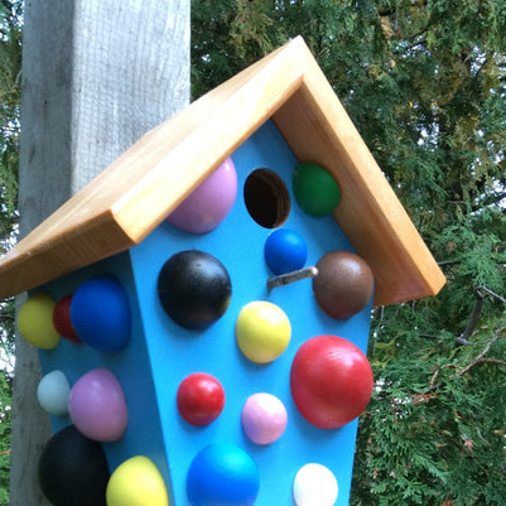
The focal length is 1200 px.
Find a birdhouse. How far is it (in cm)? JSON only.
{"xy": [217, 345], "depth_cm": 74.6}
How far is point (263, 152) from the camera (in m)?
0.798
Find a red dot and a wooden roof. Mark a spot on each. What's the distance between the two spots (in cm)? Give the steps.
Red dot: pixel (331, 381), depth ≈ 76.3 cm
Wooden roof: pixel (201, 152), depth ≈ 69.6 cm
Offset in the image plane ≈ 15.6 cm
Depth offset = 76.3 - 69.6 = 6.7 cm
Straight-line distance = √(offset in the image plane² + depth offset²) = √(15.6² + 6.7²) = 17.0 cm
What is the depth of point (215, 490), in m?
0.696
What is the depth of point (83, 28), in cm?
81.9
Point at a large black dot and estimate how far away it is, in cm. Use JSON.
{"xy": [73, 473], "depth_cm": 74.5}
